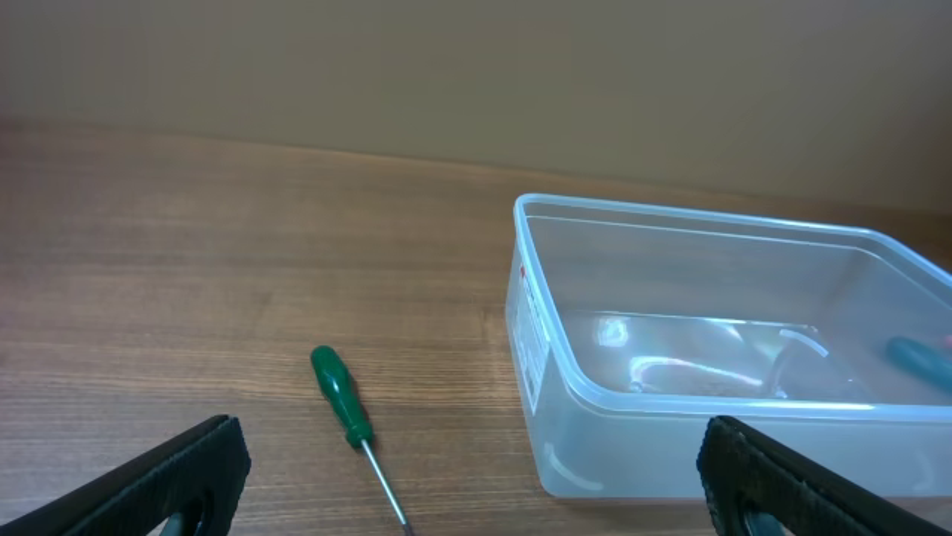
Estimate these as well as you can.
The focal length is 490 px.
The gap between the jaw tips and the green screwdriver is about 8.3in.
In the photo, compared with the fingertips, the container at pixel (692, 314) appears higher.
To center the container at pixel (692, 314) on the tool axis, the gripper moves 7.0in to the right and 5.5in down.
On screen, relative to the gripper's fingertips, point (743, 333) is higher.
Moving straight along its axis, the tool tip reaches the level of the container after 10.8in.
